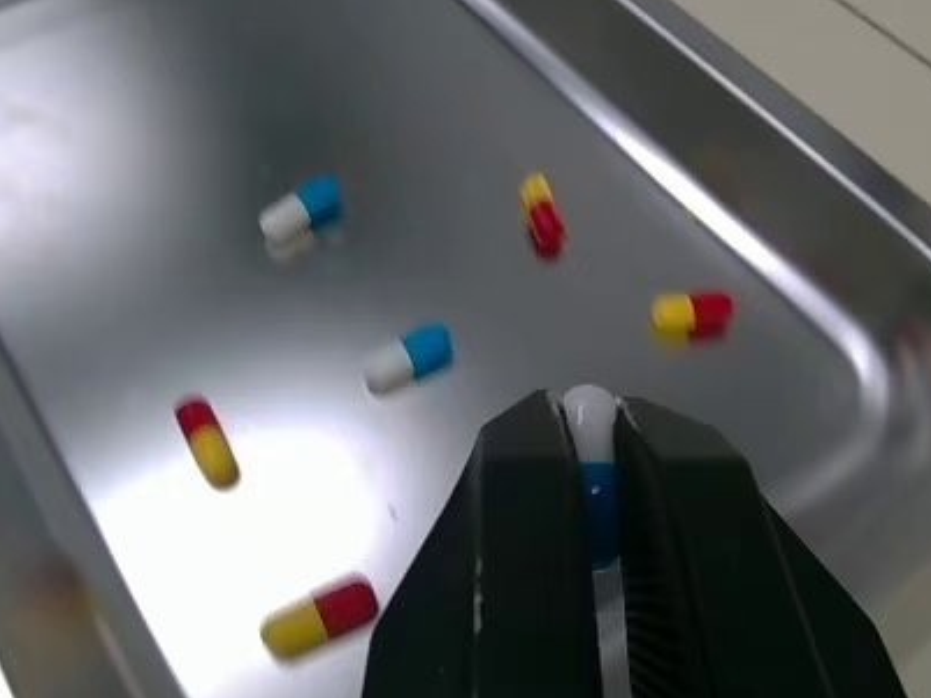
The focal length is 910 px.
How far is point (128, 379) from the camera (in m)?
0.205
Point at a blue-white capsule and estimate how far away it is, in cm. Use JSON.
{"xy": [407, 360], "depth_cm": 21.0}
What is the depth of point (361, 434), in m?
0.200
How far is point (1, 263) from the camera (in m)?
0.221
